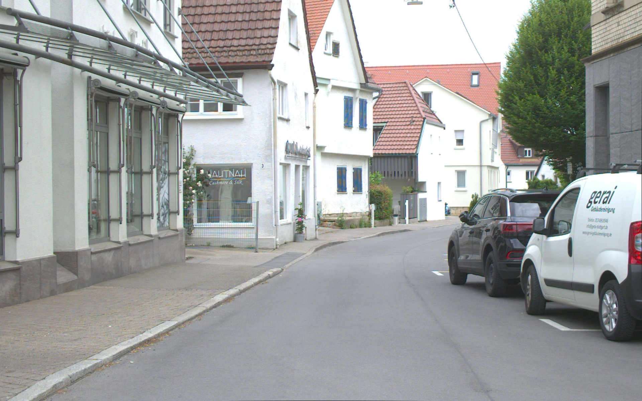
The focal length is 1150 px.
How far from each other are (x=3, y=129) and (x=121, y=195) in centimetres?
507

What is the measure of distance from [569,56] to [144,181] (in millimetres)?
27113

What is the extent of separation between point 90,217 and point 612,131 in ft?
35.2

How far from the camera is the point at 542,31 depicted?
4596 centimetres

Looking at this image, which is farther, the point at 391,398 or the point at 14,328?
the point at 14,328

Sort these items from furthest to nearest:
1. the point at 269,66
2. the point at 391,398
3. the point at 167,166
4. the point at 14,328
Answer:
the point at 269,66, the point at 167,166, the point at 14,328, the point at 391,398

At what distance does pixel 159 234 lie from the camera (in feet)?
71.5

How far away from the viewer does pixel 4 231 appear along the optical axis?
1459 centimetres

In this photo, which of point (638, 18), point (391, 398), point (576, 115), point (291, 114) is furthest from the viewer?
point (576, 115)

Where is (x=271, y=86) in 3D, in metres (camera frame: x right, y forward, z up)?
(-1.28, 30.94, 2.95)

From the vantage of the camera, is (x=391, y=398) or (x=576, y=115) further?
(x=576, y=115)

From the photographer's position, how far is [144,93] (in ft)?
67.0

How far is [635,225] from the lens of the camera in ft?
36.4

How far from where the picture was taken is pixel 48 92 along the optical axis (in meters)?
15.3

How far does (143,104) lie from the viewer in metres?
20.2

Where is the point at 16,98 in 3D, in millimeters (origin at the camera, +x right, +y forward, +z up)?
(-3832, 14514, 1239)

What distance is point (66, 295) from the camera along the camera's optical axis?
1584cm

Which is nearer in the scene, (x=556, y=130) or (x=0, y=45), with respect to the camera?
(x=0, y=45)

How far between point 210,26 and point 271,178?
15.7 ft

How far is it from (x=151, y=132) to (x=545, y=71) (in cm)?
2690

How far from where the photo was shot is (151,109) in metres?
21.7

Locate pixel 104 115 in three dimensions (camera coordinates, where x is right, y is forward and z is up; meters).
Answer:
(-3.60, 19.31, 1.36)

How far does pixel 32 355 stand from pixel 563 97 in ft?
121
